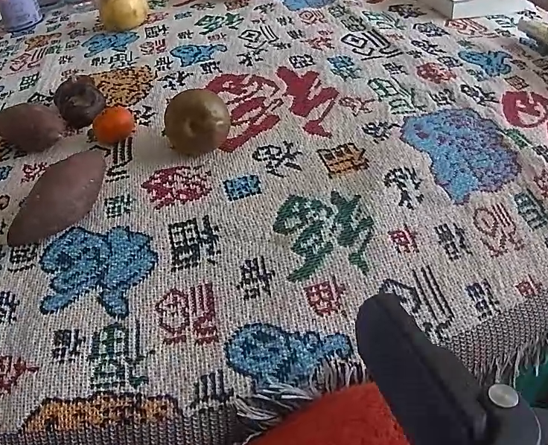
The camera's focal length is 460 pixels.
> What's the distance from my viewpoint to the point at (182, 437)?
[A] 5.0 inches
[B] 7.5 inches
B
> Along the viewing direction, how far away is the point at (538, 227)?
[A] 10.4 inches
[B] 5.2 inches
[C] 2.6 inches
A
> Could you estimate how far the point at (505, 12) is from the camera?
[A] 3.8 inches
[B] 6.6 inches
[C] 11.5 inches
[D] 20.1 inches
D
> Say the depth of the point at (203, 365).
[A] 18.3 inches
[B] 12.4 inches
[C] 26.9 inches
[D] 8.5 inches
D
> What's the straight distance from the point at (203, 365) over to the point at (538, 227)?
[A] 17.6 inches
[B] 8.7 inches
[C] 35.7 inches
B
